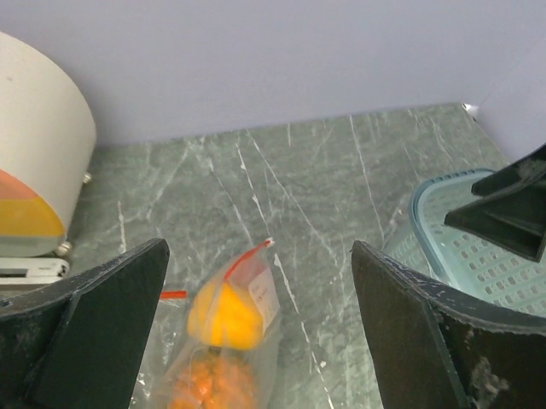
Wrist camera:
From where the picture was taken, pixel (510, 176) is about 35.0 cm away.
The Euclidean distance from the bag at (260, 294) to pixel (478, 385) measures 33.0 cm.
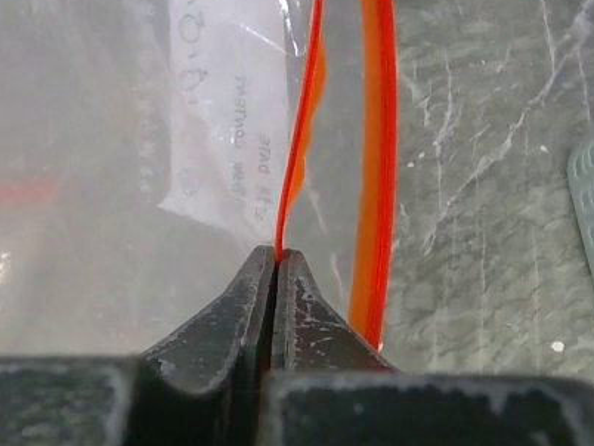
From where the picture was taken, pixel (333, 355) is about 8.5 cm away.
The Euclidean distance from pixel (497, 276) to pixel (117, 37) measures 30.6 cm.
